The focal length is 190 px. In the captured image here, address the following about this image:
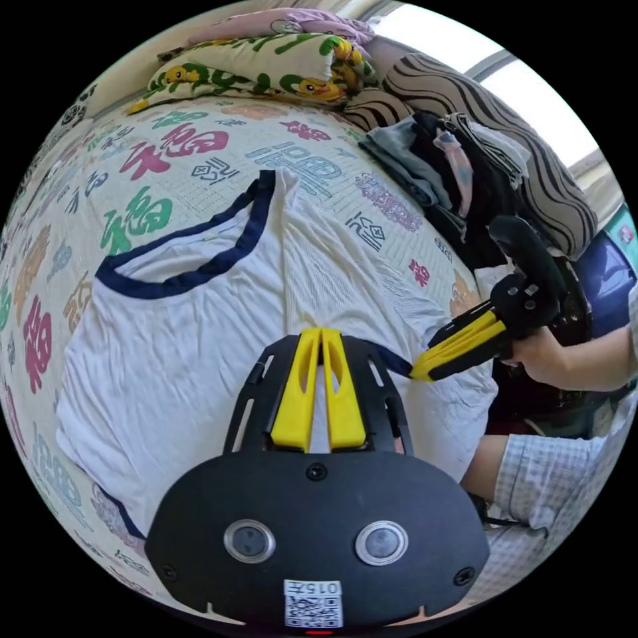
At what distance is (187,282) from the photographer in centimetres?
14.5

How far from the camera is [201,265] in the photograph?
15.3 cm

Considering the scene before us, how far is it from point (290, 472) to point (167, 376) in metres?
0.147

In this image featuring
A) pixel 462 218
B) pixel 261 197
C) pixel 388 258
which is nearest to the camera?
pixel 261 197

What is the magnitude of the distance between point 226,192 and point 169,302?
15.9cm

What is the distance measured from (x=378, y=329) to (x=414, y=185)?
1.314 feet

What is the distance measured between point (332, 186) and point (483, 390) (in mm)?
485

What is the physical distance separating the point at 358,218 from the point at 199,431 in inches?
12.90

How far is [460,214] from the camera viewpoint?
14.65 inches

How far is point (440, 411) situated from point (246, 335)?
28.3 cm

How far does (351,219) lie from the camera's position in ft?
0.812

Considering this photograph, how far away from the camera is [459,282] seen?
33.7cm

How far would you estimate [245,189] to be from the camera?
0.197m

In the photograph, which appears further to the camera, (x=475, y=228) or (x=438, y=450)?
(x=475, y=228)

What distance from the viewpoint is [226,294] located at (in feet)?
0.517

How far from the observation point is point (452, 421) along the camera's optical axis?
23.9 cm

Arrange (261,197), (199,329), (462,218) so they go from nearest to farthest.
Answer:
(199,329)
(261,197)
(462,218)

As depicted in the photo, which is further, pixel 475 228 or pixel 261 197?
pixel 475 228

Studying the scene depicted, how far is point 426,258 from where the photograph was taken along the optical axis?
301 millimetres

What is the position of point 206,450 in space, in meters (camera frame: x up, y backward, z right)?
(-0.109, -0.123, -0.100)

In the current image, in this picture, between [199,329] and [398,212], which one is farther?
[398,212]

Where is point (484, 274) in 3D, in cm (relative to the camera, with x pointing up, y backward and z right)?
(13.2, -37.2, 43.4)

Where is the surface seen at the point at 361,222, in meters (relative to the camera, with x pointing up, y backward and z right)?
(0.153, -0.254, 0.061)
